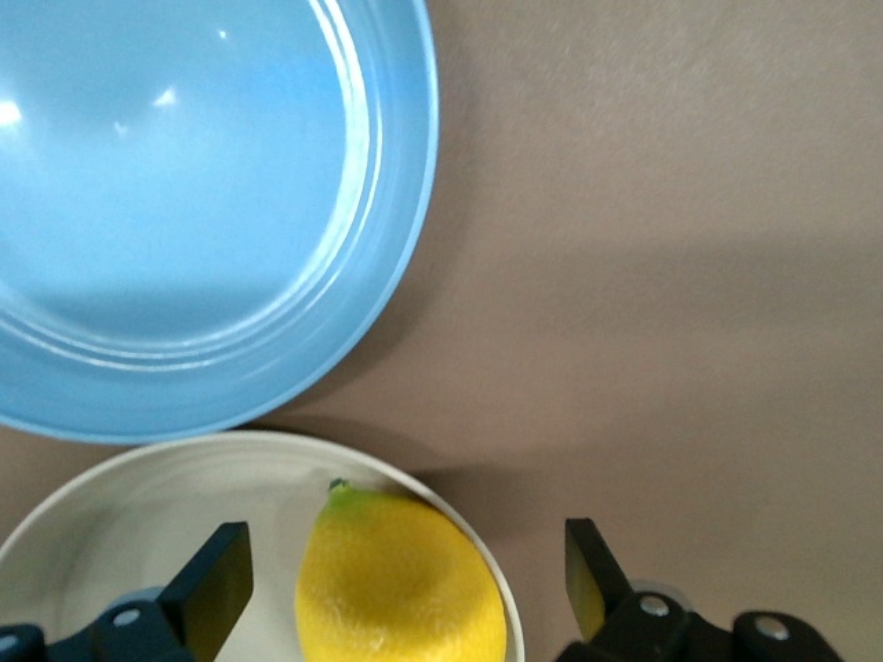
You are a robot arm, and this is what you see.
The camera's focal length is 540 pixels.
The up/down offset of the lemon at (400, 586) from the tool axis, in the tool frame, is 2 centimetres down.
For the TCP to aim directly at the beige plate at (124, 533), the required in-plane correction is 11 centimetres left and 2 centimetres down.
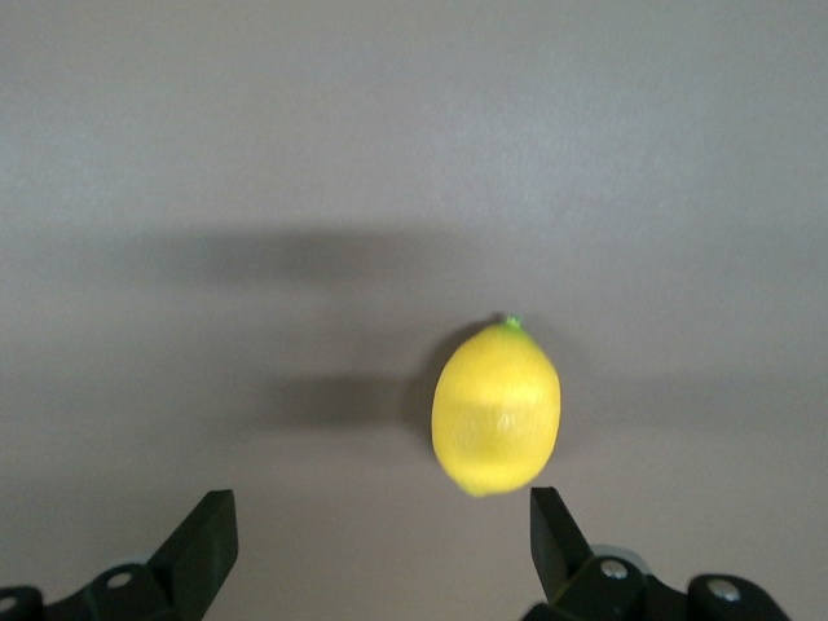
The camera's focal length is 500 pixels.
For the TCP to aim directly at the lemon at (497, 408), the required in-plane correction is 5 centimetres right and 1 centimetre up.
